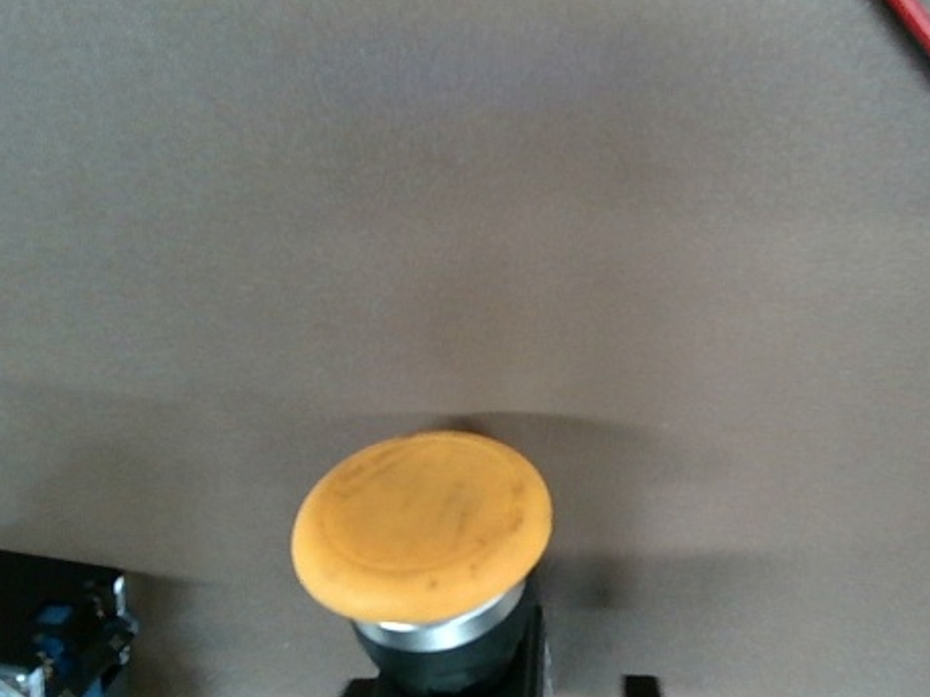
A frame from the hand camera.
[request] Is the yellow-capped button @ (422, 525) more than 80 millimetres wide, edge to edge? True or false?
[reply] False
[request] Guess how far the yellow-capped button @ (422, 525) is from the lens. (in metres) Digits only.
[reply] 0.117
